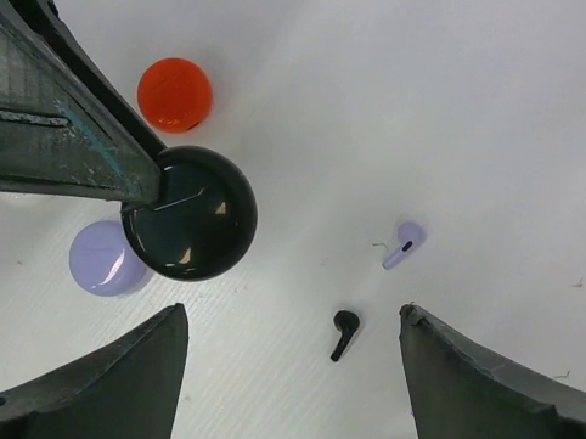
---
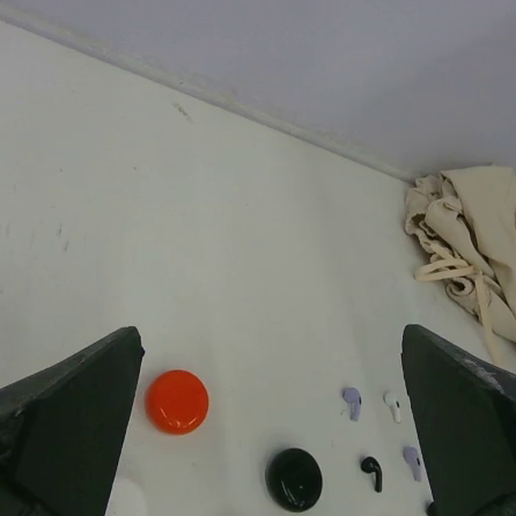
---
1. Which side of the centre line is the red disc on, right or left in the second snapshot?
Left
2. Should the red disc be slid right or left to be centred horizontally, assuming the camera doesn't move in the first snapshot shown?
Right
